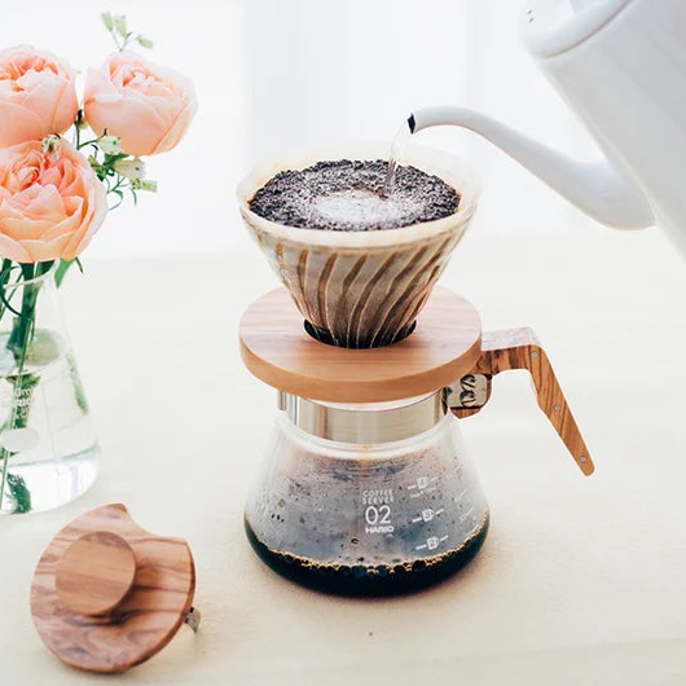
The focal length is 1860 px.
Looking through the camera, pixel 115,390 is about 1.082 m away.
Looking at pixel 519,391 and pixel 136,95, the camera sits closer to pixel 136,95.
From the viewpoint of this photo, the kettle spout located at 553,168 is 0.907 m away.
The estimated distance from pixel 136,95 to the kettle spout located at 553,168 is 0.206 m.
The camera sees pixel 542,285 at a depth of 1.209 m.
